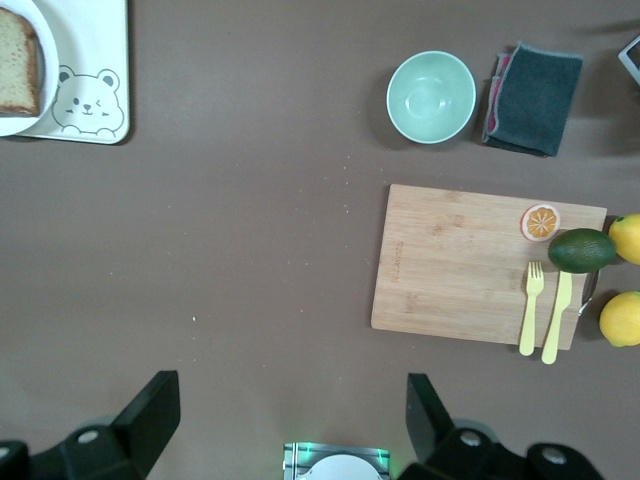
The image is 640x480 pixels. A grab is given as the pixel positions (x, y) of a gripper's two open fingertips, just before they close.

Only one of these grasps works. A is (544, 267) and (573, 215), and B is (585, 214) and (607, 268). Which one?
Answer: B

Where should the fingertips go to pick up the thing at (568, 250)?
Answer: [[561, 275], [591, 223]]

